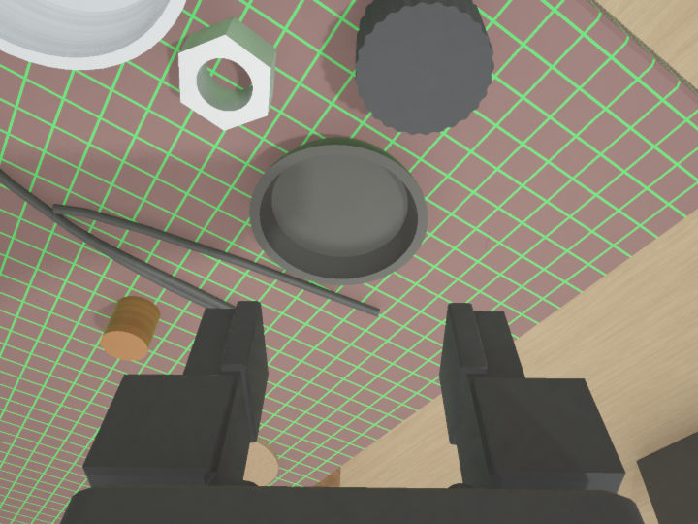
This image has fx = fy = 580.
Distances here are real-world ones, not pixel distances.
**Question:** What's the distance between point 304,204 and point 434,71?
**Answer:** 4 inches.

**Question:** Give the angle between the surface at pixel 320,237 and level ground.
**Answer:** 0 deg.

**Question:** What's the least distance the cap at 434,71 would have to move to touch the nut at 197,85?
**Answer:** 1 inch.

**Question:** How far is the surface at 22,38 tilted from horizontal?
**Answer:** 82 deg.

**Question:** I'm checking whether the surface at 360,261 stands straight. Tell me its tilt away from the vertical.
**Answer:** 22 deg.

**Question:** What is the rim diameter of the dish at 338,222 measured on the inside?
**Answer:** 3 inches.

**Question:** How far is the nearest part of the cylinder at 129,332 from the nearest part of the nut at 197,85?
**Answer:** 5 inches.

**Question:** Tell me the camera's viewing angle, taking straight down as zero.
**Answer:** 43 deg.

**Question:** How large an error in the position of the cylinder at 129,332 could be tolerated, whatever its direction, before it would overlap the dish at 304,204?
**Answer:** 3 inches.

